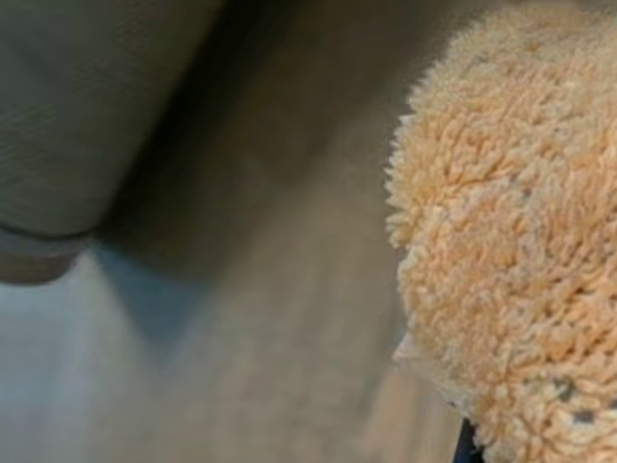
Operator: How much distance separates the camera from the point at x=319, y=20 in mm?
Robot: 325 mm
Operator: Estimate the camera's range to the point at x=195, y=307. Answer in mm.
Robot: 396 mm
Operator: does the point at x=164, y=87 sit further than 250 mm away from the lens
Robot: yep
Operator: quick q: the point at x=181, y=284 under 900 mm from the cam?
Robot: yep
